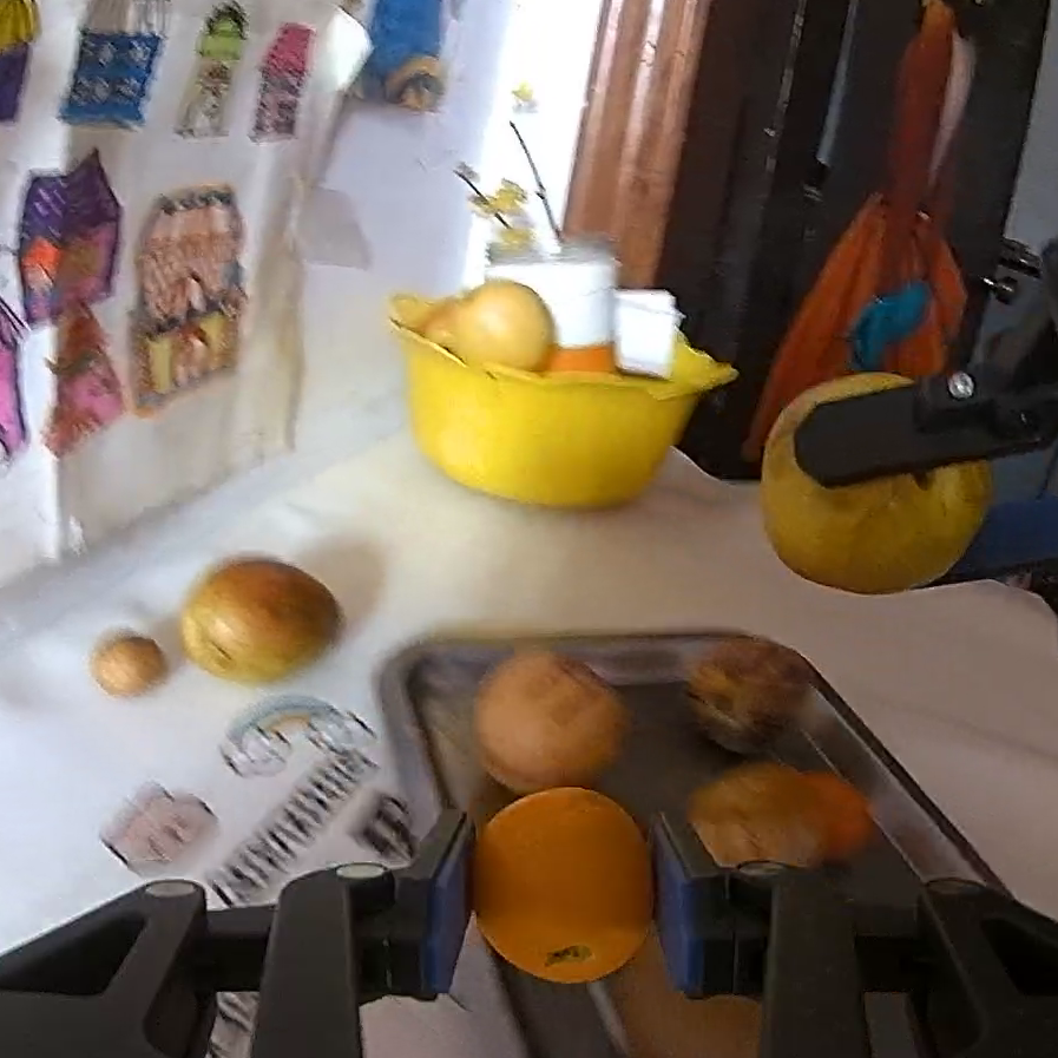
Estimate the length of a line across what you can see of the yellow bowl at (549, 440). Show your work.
Physical size: about 16.9 cm
Opposite edges: (409, 411), (685, 427)
Size in pixels = sqrt((685 - 409)^2 + (427 - 411)^2) = 276 px
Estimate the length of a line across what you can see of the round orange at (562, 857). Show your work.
Physical size: about 3.3 cm
Opposite edges: (562, 789), (562, 983)
Size in pixels = 983 - 789 = 194 px
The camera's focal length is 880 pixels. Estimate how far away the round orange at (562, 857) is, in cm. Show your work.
Distance from the camera = focal length * physical size / size in pixels = 880 * 3.3 / 194 = 15.0 cm
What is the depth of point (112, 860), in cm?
24.8
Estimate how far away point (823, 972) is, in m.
0.08
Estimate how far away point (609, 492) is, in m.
0.53
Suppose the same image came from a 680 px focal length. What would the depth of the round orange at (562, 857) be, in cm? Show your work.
Distance from the camera = focal length * physical size / size in pixels = 680 * 3.3 / 194 = 11.6 cm
